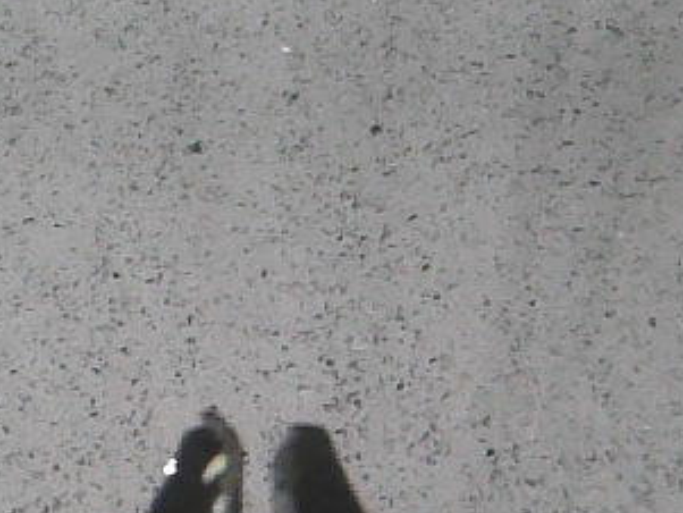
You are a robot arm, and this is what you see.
From the viewpoint of this photo, point x=32, y=166 is 0.363m away.
Point x=305, y=112 lies at roughly 0.371m from the camera.
distance from point x=305, y=112 to point x=32, y=166 is roughly 0.093m
The camera sees point x=629, y=180 at a depth of 0.348m.
The actual distance between point x=37, y=35 and point x=629, y=180 is close to 0.214m.
